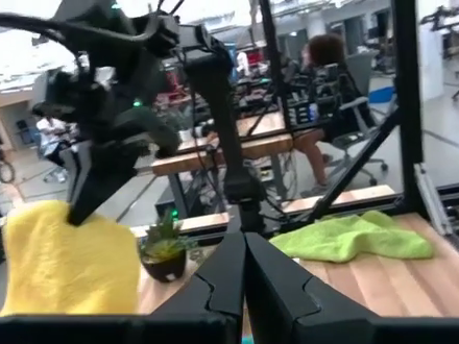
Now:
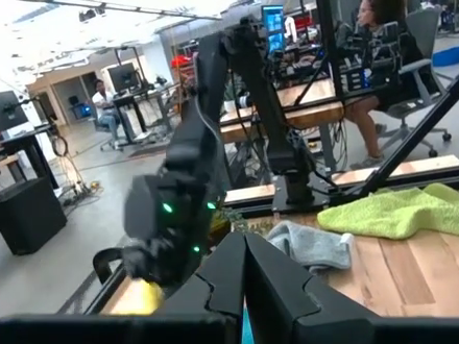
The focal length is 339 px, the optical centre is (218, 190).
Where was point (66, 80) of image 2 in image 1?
[13, 104]
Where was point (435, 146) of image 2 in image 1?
[375, 175]
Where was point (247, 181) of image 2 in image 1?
[203, 209]
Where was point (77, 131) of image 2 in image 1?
[25, 157]
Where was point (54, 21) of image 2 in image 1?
[3, 44]
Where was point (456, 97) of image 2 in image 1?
[385, 134]
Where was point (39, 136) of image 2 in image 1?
out of view
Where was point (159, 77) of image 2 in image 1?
hidden
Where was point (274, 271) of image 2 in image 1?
on the gripper
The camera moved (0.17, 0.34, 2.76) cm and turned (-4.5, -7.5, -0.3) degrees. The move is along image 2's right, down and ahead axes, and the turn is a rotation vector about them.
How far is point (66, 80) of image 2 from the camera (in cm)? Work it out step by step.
Same point in image 1: (13, 104)
Lens distortion: small
Corrected for the turn = (13, 104) rotated by (4.5, 7.5, 0.3) degrees = (66, 81)
Shift in y = 81 − 80 = 1 px, too small to triangulate
Depth by eye ≈ 509.5 cm
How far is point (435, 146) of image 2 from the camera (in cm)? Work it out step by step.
Same point in image 1: (375, 175)
Lens distortion: small
Corrected for the turn = (375, 175) rotated by (4.5, 7.5, 0.3) degrees = (434, 147)
Shift in x = 434 − 435 = -1 px, too small to triangulate
Depth by eye ≈ 287.9 cm
